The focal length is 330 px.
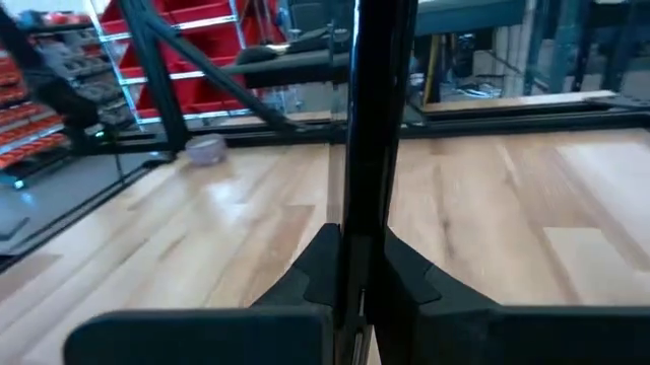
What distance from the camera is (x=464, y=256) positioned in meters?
0.275

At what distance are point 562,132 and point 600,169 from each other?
4.62 inches

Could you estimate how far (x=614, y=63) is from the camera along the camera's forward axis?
167.0 cm

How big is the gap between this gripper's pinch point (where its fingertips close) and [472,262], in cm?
19.9

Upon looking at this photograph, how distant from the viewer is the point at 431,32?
0.735 meters

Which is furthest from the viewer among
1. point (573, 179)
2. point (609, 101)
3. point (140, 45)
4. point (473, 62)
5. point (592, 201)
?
point (473, 62)

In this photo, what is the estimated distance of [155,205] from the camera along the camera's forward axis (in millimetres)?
440

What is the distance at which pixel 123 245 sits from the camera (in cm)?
36.6

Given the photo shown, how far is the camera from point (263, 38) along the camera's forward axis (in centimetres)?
275.6

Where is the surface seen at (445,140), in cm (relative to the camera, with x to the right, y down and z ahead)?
(18.1, -6.6, 48.8)

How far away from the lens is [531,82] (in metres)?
2.472

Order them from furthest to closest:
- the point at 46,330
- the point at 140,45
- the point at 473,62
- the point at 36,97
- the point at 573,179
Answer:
the point at 473,62 > the point at 36,97 > the point at 140,45 > the point at 573,179 > the point at 46,330

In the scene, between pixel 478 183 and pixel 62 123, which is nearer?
pixel 478 183

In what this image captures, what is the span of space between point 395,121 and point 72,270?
39.9 centimetres

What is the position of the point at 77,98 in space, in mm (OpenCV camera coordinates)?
(-489, -173, 660)

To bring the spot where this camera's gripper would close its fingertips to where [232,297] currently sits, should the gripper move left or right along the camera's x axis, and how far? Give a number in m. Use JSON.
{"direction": "left", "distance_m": 0.085}

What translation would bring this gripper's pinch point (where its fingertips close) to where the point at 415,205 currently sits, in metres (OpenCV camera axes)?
(0.089, 0.003, 0.244)

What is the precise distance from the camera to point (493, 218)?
1.028ft

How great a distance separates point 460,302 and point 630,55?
2.266 metres

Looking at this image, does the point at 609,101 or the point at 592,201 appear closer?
the point at 592,201

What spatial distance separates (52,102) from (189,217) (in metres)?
0.486

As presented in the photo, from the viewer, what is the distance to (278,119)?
56.1cm

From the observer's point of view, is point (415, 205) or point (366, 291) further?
point (415, 205)

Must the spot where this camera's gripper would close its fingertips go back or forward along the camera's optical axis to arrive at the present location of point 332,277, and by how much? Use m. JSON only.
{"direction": "back", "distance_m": 0.040}

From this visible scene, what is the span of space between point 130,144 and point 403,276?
71.4cm

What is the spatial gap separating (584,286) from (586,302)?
0.62 inches

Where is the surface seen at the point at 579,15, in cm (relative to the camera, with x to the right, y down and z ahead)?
(146.5, -96.7, 188.3)
